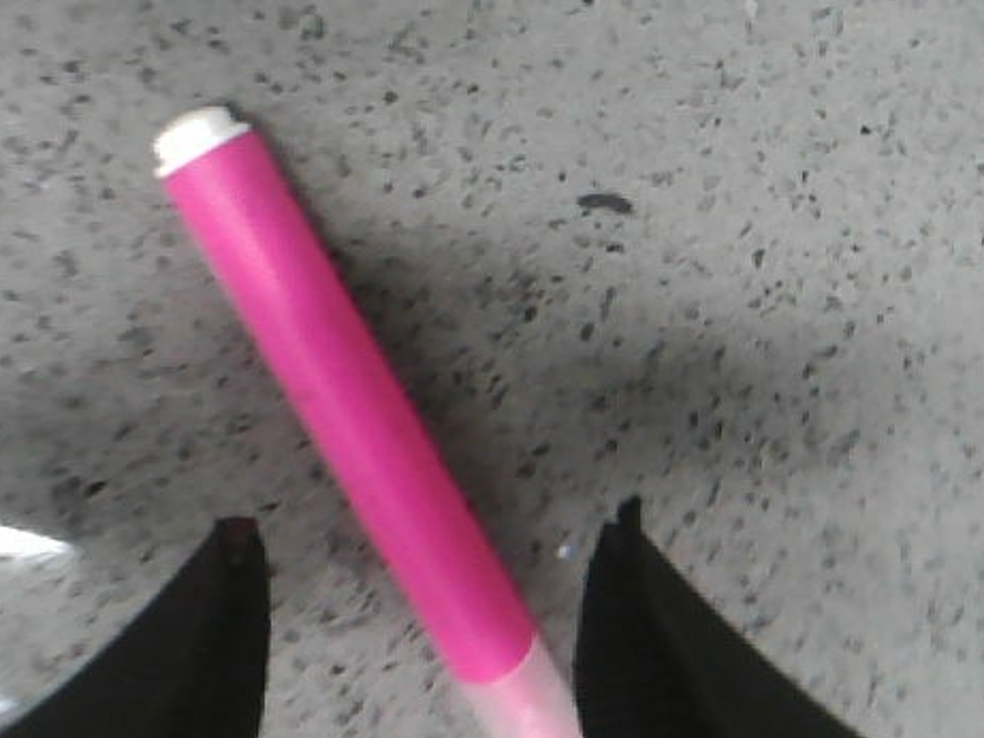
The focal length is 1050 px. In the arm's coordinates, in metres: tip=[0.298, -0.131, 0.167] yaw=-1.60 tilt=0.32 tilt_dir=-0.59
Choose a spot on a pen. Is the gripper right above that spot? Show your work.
Pen: pixel (327, 384)
Spot straight below the gripper: (374, 490)
Offset right in the picture ≈ -0.007 m
Offset up in the picture ≈ 0.016 m
Picture right, in the arm's axes = (cos(yaw), sin(yaw)) = (cos(-1.60), sin(-1.60)) = (-0.029, -1.000)
Picture up, in the arm's axes = (-sin(yaw), cos(yaw)) = (1.000, -0.029)
Move = offset right × picture right + offset up × picture up = -0.007 × (-0.029, -1.000) + 0.016 × (1.000, -0.029) = (0.016, 0.007) m
Goal = tip + move = (0.298, -0.131) + (0.016, 0.007) = (0.314, -0.124) m
Length of the move = √(0.016² + 0.007²) = 0.017 m
Lined up (within 0.02 m)? 0.017 < 0.02, so yes
